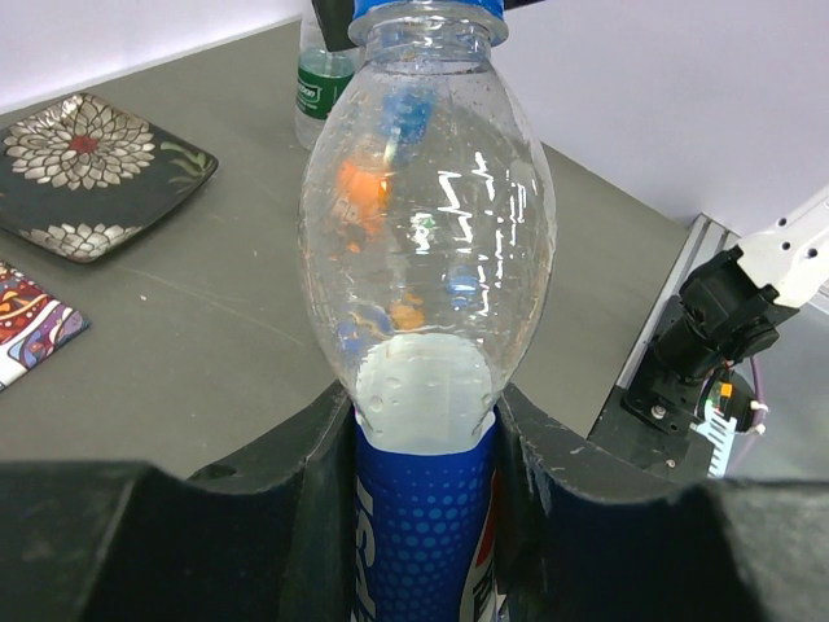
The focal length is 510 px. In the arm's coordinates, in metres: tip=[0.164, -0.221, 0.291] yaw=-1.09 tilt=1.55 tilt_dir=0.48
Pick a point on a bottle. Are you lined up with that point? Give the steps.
Bottle: pixel (428, 204)
Where the gripper would land if lowered straight down: (424, 376)
Gap right in the image ~ -0.015 m
Gap up in the image ~ -0.009 m, after correcting for the viewing angle (in raw pixels, the point is above the landing spot)
Image right, in the arm's axes = (cos(yaw), sin(yaw)) = (cos(-1.09), sin(-1.09)) = (0.462, -0.887)
Image up, in the arm's axes = (-sin(yaw), cos(yaw)) = (0.887, 0.462)
Move = gap right * image right + gap up * image up = -0.015 * (0.462, -0.887) + (-0.009) * (0.887, 0.462) = (-0.015, 0.009) m
Target = tip + move = (0.164, -0.221) + (-0.015, 0.009) = (0.149, -0.212) m
Length of the move = sqrt((-0.015)**2 + 0.009**2) = 0.017 m
Lined up (within 0.02 m)? 0.017 < 0.02, so yes
